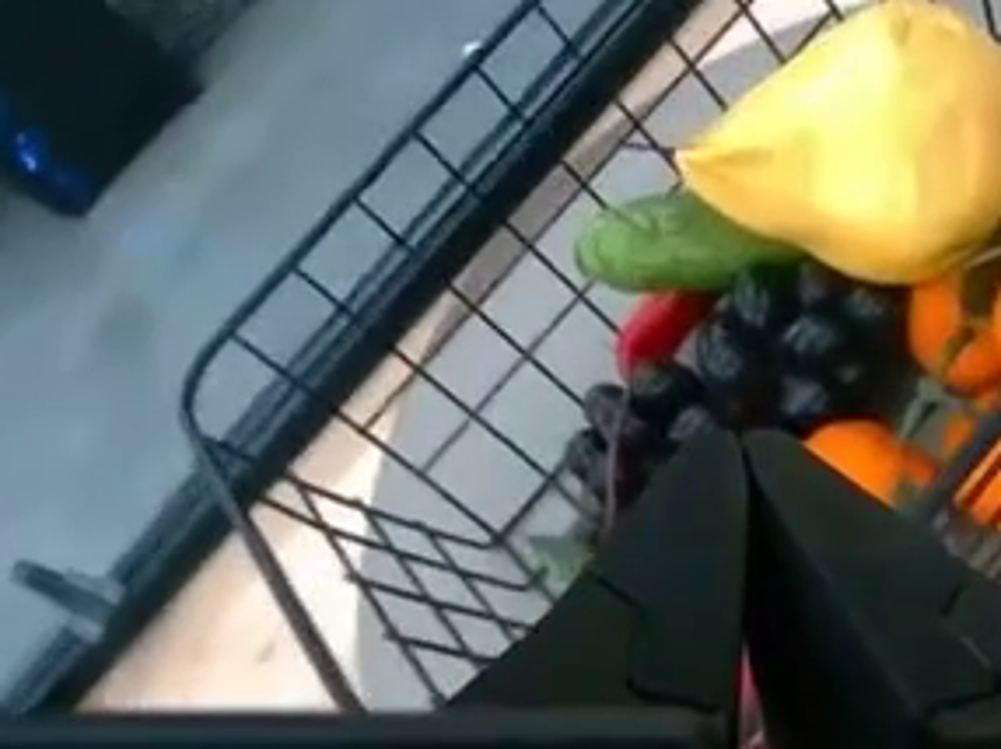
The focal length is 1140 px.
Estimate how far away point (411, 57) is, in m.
2.32
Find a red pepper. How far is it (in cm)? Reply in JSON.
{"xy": [666, 316], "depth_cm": 40.3}
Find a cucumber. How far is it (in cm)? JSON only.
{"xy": [659, 246], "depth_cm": 37.3}
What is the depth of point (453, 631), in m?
0.41
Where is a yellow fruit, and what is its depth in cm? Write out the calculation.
Pixel: (855, 159)
Opposite edges: (786, 239), (999, 47)
Size in the image = sqrt((999 - 786)**2 + (239 - 47)**2) = 287 px
Actual size ~ 7.7 cm
Distance = focal length * actual size / size in the image = 1140 * 7.7 / 287 = 30.6 cm
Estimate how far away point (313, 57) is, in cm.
254.5
